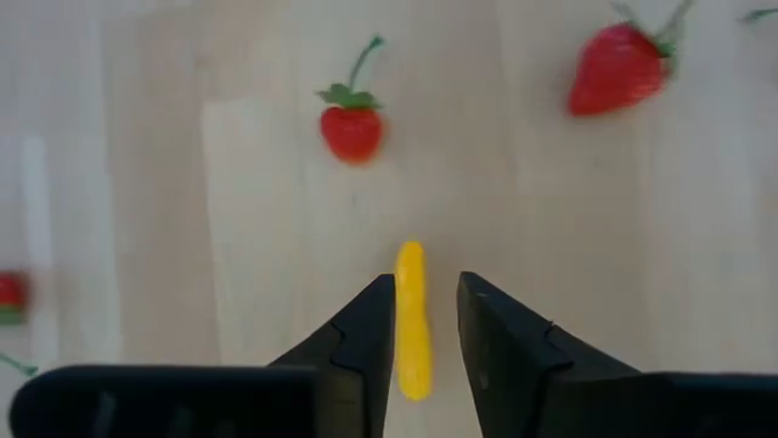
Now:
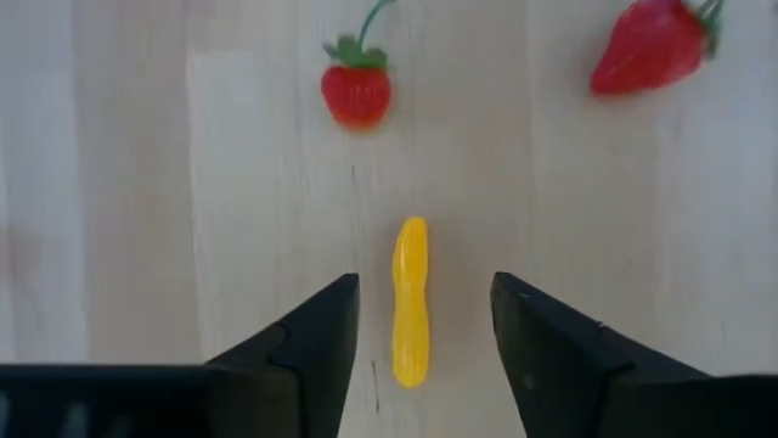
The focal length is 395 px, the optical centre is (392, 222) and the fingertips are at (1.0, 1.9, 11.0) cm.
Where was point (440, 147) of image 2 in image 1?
[431, 173]
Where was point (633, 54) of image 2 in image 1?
[601, 78]
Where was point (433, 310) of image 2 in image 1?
[433, 326]
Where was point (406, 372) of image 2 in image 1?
[411, 386]
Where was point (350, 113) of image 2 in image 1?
[347, 149]
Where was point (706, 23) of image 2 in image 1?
[662, 48]
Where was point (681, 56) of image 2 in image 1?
[643, 78]
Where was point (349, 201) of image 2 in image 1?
[352, 228]
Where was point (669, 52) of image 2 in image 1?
[632, 75]
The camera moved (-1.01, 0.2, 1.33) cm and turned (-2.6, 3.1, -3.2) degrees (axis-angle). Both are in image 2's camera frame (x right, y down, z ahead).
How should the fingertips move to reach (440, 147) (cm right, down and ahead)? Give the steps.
In image 1: (431, 173)
Lens distortion: small
Without the rotation = (431, 173) rotated by (2.6, -3.1, 3.2) degrees = (413, 157)
Parallax in x = 413 - 440 = -27 px
Pixels from centre = 413 - 392 = 21 px
Depth = (focal length × move right - pixels from centre × move ahead) / parallax = (395 × (-1.01) - 21 × 1.33) / (-27) = (-398.95 - 27.93) / (-27) = -426.88 / (-27) = 15.8 cm
Right of the camera = (x - centre x) × depth / focal length = (440 - 392) × 15.8 / 395 = 1.9 cm
Down from the camera = (y - centre y) × depth / focal length = (147 - 222) × 15.8 / 395 = -3.0 cm
Offset = (right, down, depth) - fingertips = (1.9, -3.0, 15.8) - (1.0, 1.9, 11.0) = (0.9, -4.9, 4.8) cm
Would closing now pinch that exact spot? no
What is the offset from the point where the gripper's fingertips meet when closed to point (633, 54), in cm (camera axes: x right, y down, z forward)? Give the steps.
In image 1: (601, 78)
Lens distortion: small
Without the rotation = (601, 78) rotated by (2.6, -3.1, 3.2) degrees = (586, 73)
Parallax in x = 586 - 633 = -47 px
Pixels from centre = 586 - 392 = 194 px
Depth = (focal length × move right - pixels from centre × move ahead) / parallax = (395 × (-1.01) - 194 × 1.33) / (-47) = (-398.95 - 258.02) / (-47) = -656.97 / (-47) = 14.0 cm
Right of the camera ≈ 8.7 cm
Down from the camera ≈ -6.1 cm
Offset = (right, down, depth) - fingertips = (8.7, -6.1, 14.0) - (1.0, 1.9, 11.0) = (7.7, -8.0, 3.0) cm
Would closing now pinch that exact spot? no
